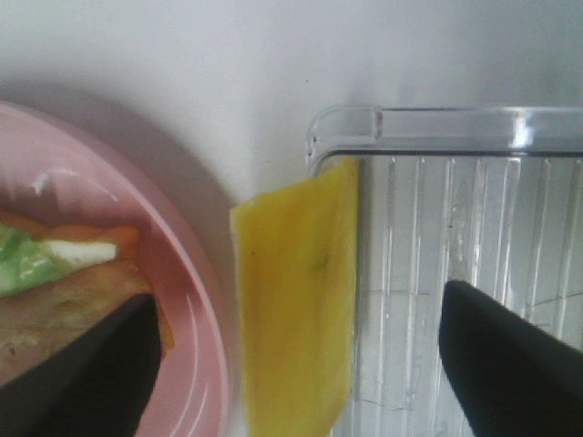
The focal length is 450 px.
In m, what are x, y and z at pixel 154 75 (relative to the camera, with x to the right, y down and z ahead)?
(-0.054, -0.050, 0.181)

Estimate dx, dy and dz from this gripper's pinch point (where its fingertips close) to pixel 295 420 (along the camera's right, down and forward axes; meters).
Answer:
(0.001, 0.030, 0.009)

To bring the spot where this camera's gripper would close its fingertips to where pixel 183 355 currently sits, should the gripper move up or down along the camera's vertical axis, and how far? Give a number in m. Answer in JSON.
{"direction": "down", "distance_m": 0.033}

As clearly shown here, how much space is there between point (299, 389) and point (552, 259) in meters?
0.11

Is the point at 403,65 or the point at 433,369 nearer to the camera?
the point at 403,65

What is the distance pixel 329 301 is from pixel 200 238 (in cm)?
7.2

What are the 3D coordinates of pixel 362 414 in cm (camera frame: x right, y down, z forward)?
(3.0, 9.1, 19.7)

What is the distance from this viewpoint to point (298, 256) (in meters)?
0.12

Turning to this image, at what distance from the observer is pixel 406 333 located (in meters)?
0.19

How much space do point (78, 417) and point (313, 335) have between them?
0.230 feet

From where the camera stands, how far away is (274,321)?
11.9 centimetres

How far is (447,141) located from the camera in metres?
0.17

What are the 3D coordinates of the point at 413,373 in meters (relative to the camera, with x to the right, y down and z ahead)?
(0.050, 0.071, 0.190)

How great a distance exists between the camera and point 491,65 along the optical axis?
161 mm

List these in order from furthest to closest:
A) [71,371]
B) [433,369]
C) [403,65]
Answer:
[433,369] > [403,65] > [71,371]

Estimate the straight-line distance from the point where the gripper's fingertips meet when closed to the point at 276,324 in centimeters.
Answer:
0.4

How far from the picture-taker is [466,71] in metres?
0.16

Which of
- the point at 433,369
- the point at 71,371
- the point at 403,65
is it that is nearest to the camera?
the point at 71,371

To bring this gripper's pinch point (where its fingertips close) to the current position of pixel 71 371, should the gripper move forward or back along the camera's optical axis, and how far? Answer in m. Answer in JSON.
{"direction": "back", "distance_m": 0.039}

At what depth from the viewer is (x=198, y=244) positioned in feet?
0.60

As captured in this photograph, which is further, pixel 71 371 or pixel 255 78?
pixel 255 78

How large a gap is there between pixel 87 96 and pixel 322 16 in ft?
0.33

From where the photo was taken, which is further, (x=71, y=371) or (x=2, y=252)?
(x=2, y=252)

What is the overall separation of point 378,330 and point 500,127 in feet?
0.30

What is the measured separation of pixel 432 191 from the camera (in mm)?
174

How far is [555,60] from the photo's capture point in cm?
15.8

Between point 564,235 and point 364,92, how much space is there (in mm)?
91
